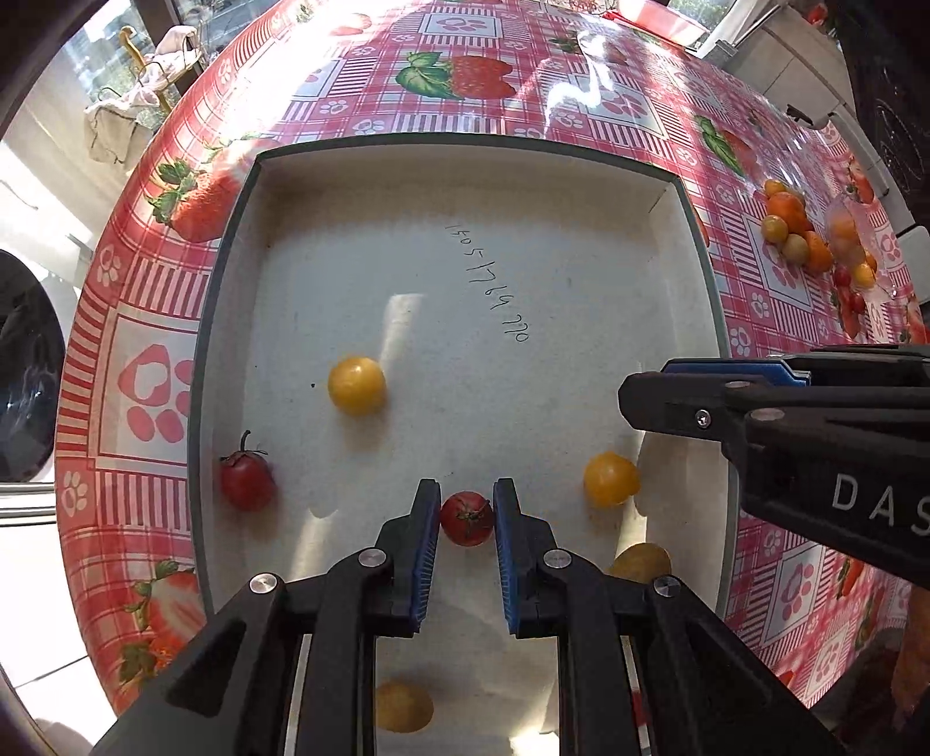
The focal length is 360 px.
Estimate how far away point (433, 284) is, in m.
0.15
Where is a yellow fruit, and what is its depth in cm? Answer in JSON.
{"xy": [356, 384], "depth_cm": 12.1}
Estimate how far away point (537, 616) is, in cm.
6.7
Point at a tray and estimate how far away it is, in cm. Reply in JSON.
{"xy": [343, 253], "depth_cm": 14.8}
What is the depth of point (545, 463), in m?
0.14
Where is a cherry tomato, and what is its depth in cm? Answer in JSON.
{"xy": [466, 515], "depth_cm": 11.5}
